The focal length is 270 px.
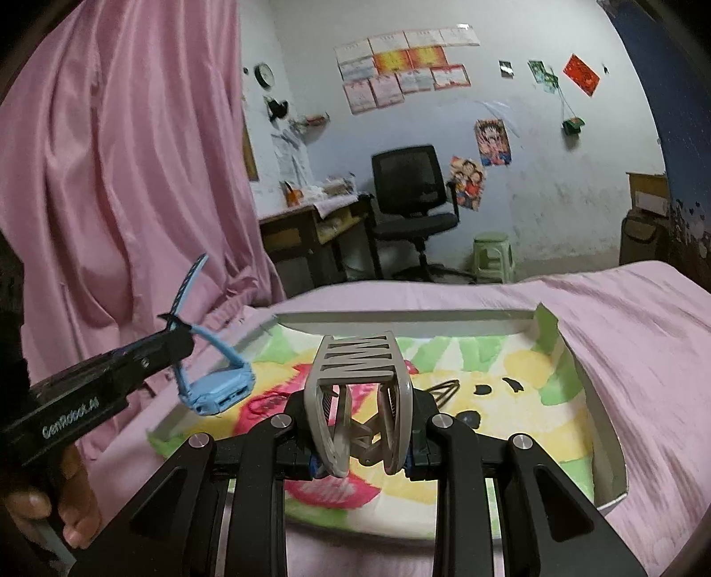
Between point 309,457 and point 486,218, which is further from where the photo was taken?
point 486,218

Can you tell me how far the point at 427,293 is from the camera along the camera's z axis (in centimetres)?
44.3

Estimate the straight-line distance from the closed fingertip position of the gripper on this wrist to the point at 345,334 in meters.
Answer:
0.21

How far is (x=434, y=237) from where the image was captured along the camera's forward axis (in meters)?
1.90

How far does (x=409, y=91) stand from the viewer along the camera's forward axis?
150.4 cm

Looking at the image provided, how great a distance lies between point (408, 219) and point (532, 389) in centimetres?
170.6

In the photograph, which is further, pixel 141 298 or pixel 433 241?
pixel 433 241

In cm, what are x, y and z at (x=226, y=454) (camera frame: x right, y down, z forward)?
(-3.8, 4.5, 6.4)

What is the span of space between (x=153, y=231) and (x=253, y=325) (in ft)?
1.54

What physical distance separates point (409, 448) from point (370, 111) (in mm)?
2088

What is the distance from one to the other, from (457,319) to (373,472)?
0.650 feet

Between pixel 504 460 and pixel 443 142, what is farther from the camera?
pixel 443 142

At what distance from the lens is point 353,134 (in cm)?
172.0

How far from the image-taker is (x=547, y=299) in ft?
1.14

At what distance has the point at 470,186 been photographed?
5.576 ft

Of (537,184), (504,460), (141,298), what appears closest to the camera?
(504,460)

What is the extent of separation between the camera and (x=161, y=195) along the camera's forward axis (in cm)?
58.8

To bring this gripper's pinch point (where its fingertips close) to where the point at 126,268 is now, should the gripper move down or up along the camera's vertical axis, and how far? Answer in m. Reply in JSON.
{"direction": "up", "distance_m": 0.097}

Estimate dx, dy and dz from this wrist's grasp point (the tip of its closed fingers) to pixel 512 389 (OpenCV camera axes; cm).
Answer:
(13.5, 4.3, 7.3)

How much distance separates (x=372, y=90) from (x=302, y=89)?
0.55 metres

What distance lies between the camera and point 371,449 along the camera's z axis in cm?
8.8

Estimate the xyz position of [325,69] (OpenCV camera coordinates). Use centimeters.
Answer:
(-24.1, -176.9, 152.8)

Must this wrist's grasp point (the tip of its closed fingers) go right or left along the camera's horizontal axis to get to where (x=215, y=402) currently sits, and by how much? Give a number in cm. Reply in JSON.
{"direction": "left", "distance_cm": 7.9}

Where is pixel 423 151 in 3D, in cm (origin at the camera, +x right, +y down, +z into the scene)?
(42.9, -95.8, 154.8)

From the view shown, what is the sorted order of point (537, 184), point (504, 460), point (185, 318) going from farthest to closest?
point (537, 184) → point (185, 318) → point (504, 460)

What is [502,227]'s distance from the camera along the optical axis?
1.75m

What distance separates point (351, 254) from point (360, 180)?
56.6 centimetres
